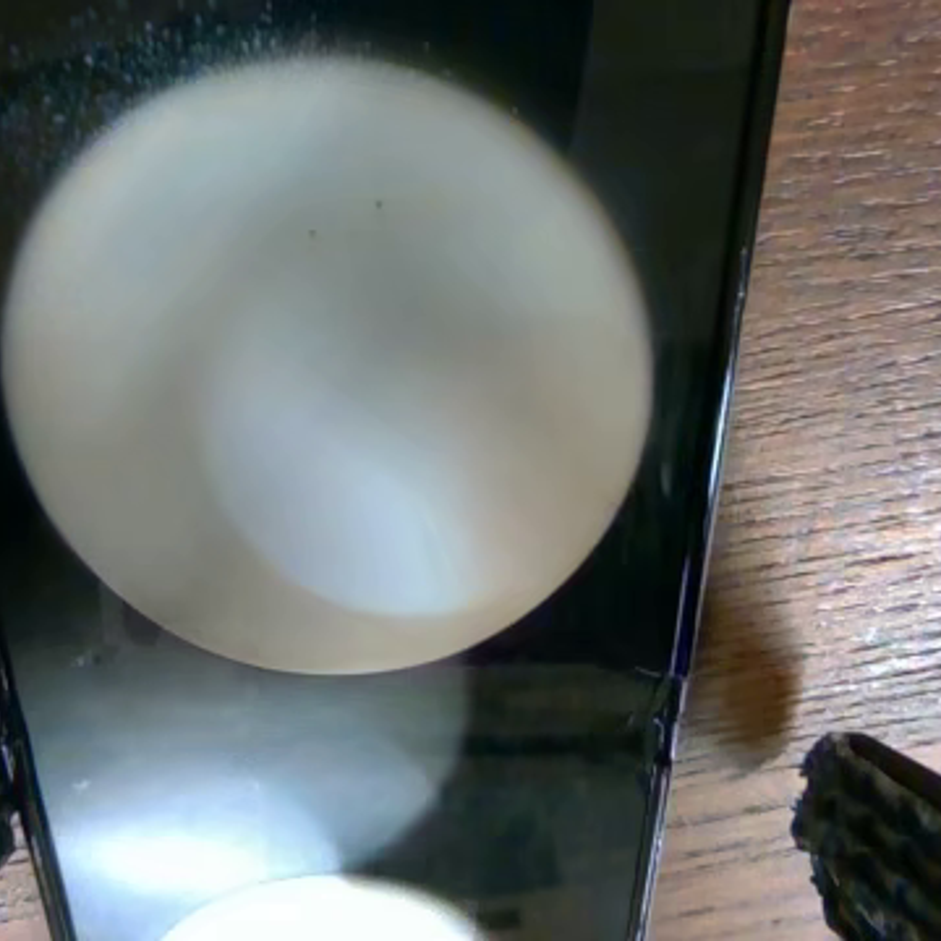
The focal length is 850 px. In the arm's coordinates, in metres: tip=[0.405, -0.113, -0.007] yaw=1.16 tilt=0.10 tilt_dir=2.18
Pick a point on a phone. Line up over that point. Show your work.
Phone: at (458, 780)
Spot straight below the gripper: (419, 772)
Offset right in the image ≈ 0.005 m
Offset up in the image ≈ -0.001 m
Image right, in the arm's axes = (cos(yaw), sin(yaw)) = (cos(1.16), sin(1.16)) = (0.399, 0.917)
Image up, in the arm's axes = (-sin(yaw), cos(yaw)) = (-0.917, 0.399)
Move = offset right * image right + offset up * image up = 0.005 * (0.399, 0.917) + (-0.001) * (-0.917, 0.399) = (0.003, 0.004) m
Goal = tip + move = (0.405, -0.113) + (0.003, 0.004) = (0.408, -0.109) m
Length of the move = sqrt(0.003^2 + 0.004^2) = 0.005 m
Lined up before moving (within 0.02 m)? 0.005 < 0.02, so yes
